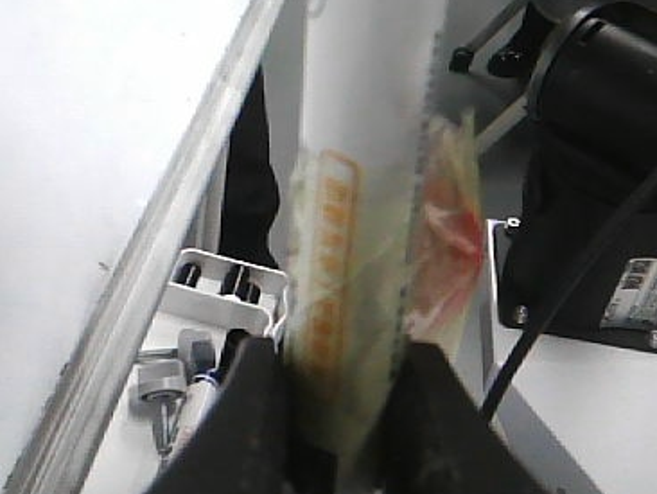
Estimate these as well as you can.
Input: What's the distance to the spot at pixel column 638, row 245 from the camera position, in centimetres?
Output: 42.0 cm or so.
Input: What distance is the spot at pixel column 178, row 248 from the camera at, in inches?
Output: It's 13.1 in away.
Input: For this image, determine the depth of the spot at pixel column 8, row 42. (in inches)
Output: The spot at pixel column 8, row 42 sits about 11.9 in away.
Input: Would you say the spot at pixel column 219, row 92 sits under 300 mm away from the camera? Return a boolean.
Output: false
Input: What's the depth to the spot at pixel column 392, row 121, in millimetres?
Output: Roughly 94 mm.
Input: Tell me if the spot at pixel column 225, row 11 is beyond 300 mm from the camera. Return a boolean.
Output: true
